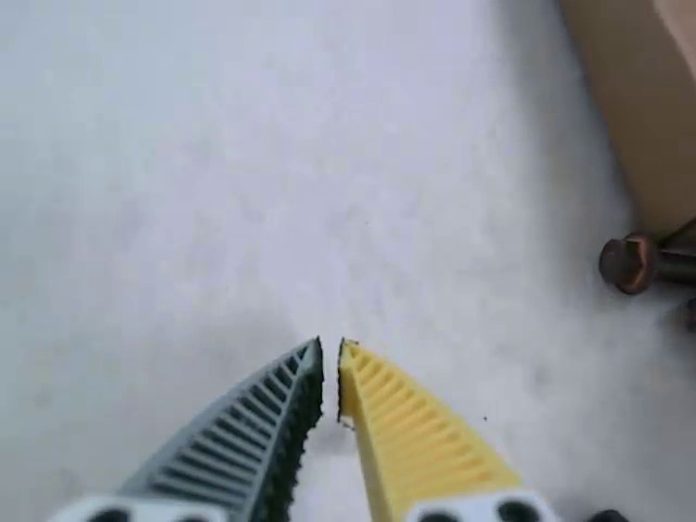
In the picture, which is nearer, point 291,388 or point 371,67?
point 291,388

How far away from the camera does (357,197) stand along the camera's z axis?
0.178 meters

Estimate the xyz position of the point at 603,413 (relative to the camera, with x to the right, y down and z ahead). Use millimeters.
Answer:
(80, 47, 155)

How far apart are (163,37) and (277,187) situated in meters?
0.083

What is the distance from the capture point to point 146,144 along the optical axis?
0.181 meters

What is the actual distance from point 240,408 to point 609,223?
0.147 metres

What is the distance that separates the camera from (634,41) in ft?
0.544

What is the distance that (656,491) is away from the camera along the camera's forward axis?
14.7 centimetres

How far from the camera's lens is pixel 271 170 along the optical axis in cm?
18.0

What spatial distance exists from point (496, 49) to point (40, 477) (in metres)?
0.222

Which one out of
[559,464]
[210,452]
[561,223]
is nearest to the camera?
[210,452]

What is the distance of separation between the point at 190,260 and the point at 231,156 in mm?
43

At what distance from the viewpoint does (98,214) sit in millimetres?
170

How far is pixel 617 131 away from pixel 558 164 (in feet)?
0.077

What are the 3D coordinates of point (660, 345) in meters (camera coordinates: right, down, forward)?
(0.103, 0.028, 0.163)

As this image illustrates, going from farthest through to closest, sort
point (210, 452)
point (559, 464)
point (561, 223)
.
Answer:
point (561, 223), point (559, 464), point (210, 452)

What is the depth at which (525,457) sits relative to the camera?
149 millimetres

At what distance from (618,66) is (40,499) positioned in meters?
0.233

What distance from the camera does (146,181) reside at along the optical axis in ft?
0.577

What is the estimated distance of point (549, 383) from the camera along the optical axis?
157 mm

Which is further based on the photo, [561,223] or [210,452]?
[561,223]

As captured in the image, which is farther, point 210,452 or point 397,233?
point 397,233

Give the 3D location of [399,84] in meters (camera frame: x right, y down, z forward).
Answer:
(0.020, -0.071, 0.197)
